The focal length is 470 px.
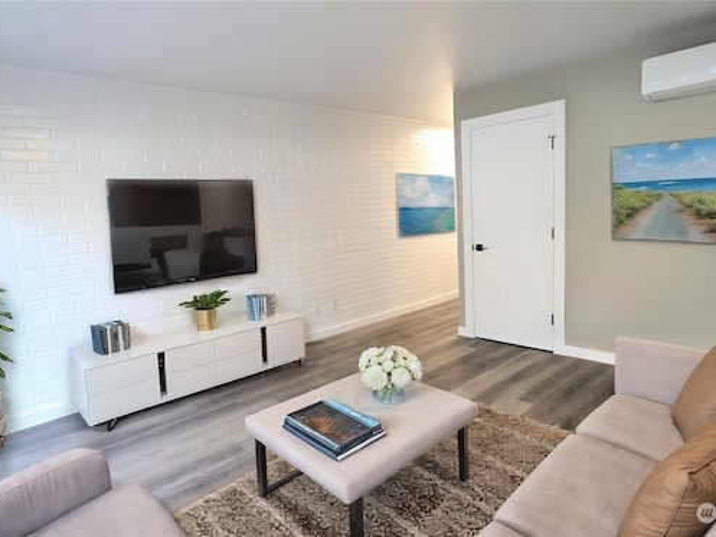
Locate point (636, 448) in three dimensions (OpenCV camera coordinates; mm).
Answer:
(1058, 687, 1847)

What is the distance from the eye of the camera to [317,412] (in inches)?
81.9

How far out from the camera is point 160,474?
8.06ft

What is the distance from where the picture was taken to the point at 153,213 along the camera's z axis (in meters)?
3.53

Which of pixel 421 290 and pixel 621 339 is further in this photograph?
pixel 421 290

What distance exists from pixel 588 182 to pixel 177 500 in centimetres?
363

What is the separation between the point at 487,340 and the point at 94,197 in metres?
3.66

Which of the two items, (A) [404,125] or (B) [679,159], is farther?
(A) [404,125]

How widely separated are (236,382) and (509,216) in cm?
281

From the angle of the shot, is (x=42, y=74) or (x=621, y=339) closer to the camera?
(x=621, y=339)

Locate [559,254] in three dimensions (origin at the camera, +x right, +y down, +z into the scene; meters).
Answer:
(1.70, -0.12, 4.07)

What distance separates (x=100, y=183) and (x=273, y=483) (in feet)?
8.05

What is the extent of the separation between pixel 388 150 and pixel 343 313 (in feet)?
6.48

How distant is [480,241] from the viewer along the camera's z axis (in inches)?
181

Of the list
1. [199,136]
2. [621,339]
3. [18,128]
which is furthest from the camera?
[199,136]

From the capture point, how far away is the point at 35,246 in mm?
3060

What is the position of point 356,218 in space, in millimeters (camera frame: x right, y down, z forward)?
(-23, -559, 5212)

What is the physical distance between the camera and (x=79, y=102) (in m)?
3.22

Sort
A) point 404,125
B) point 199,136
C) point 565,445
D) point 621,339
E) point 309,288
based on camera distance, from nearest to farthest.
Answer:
point 565,445, point 621,339, point 199,136, point 309,288, point 404,125

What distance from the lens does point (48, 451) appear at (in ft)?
9.02

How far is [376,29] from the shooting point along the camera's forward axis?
278cm

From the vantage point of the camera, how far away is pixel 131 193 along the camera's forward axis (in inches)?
135

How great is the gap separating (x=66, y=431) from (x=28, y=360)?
1.81ft
